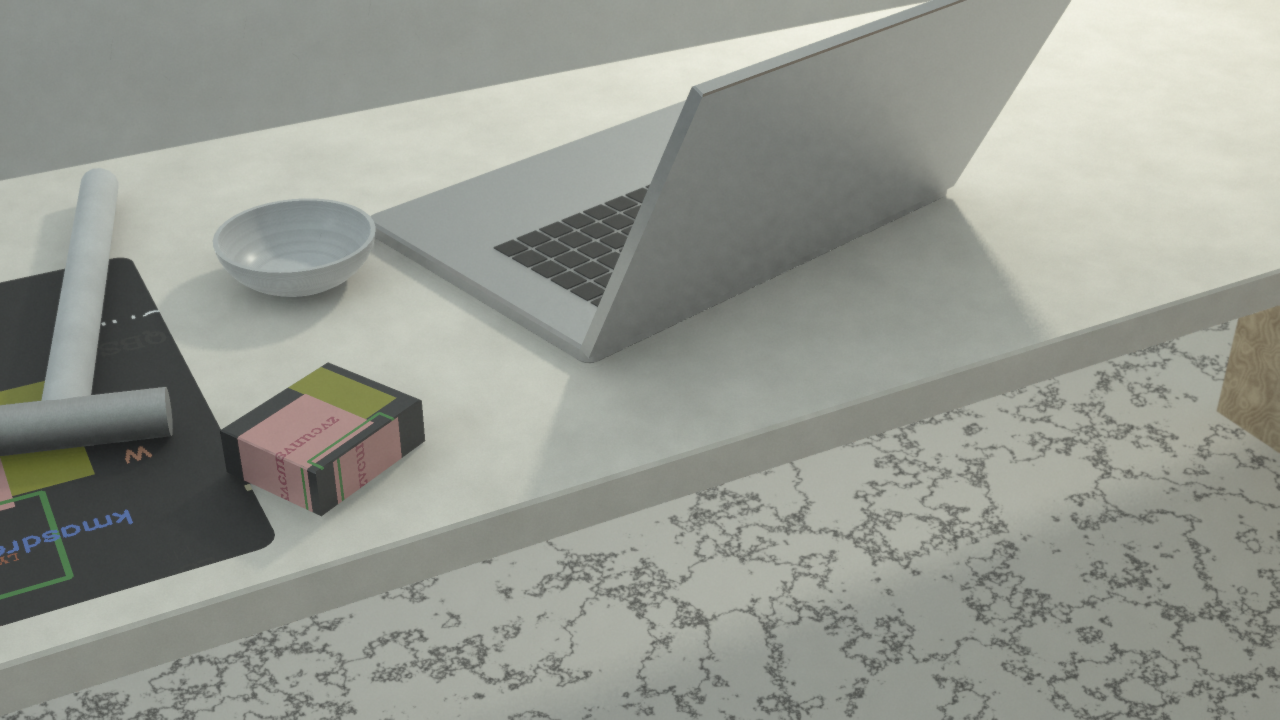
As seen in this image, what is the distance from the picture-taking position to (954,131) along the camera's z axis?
3.373 feet

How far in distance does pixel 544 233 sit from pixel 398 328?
13.2 cm

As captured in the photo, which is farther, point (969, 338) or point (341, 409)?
point (969, 338)

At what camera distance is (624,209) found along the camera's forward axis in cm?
106.8

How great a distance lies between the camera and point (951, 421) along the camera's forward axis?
198.6 centimetres

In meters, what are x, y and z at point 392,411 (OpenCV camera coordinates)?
(-0.130, 0.027, 0.833)

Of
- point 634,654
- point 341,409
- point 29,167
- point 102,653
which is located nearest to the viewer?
point 102,653

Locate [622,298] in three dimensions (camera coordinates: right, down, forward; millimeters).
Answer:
(-10, -34, 884)

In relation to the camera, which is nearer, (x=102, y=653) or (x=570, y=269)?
(x=102, y=653)

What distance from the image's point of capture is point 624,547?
177.3 centimetres

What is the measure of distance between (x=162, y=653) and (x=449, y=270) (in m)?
0.334

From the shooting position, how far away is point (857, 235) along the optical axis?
1056 millimetres

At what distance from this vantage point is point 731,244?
3.042ft

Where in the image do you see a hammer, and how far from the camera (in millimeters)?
(78, 351), 890 millimeters

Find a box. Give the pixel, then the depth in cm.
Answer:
[323,437], 81.3 cm

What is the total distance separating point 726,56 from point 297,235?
457 mm

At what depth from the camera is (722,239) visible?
2.995ft

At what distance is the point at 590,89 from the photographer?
1277mm

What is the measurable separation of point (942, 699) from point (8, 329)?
3.223ft
